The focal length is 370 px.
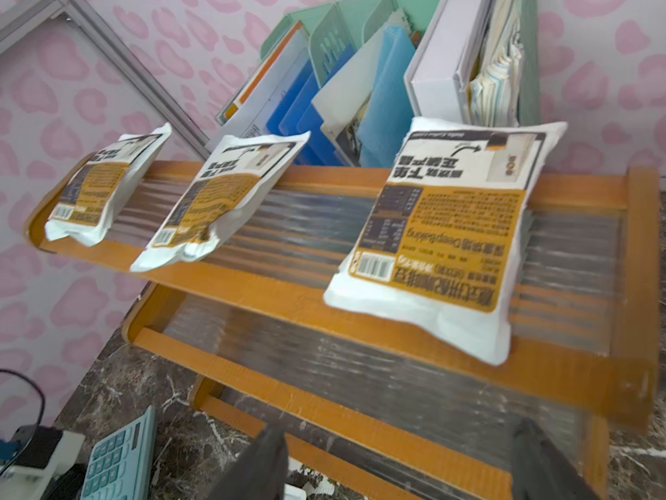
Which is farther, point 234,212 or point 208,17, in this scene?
point 208,17

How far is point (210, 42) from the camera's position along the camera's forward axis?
2.093 feet

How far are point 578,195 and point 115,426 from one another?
72.3 cm

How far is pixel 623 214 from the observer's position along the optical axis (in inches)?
5.72

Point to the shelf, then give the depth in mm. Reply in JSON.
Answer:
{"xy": [635, 269], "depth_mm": 124}

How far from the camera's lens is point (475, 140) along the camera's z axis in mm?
188

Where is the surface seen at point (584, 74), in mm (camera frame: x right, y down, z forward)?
(305, -198, 389)

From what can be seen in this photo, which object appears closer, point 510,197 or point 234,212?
point 510,197

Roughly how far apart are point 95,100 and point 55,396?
50.9 cm

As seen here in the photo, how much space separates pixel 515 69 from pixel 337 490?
450mm

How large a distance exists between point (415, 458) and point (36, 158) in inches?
29.78

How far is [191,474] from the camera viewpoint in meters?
0.54

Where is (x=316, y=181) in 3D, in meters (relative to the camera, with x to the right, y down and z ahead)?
(-0.009, -0.045, 0.262)

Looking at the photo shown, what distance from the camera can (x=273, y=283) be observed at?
0.735ft

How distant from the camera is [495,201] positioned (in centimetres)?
15.9

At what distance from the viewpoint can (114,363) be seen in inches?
28.88

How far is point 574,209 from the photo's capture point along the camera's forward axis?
0.16 m

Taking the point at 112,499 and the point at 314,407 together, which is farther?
the point at 112,499
